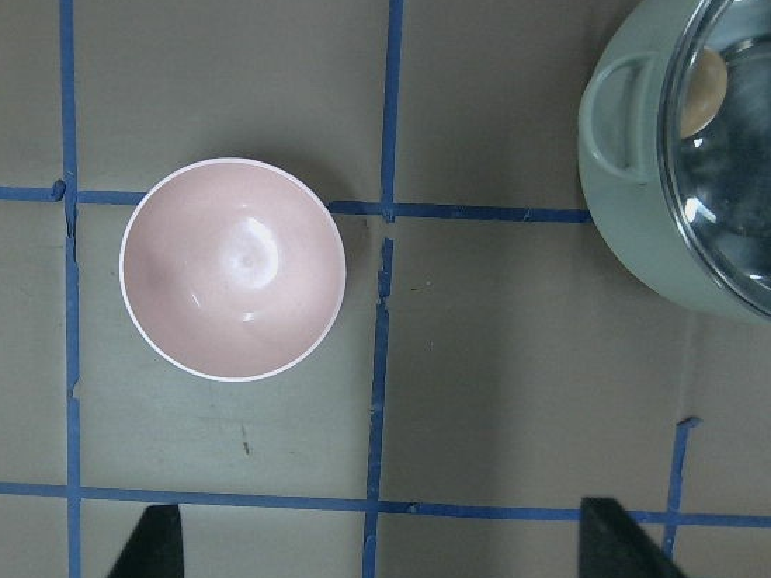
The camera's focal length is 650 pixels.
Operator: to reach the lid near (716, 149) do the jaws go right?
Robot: yes
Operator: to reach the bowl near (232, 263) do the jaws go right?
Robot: no
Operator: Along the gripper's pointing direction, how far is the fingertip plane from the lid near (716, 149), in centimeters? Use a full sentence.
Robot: The remaining forward travel before the fingers are even with the lid near (716, 149) is 29.8 centimeters.
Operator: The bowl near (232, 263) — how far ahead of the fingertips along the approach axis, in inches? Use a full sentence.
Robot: The approach depth from the fingertips to the bowl near (232, 263) is about 13.2 inches.
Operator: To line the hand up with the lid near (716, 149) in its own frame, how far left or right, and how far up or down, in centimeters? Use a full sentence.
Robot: The sideways and vertical offset from the gripper's axis to the lid near (716, 149) is 25.6 centimeters right and 12.0 centimeters up.
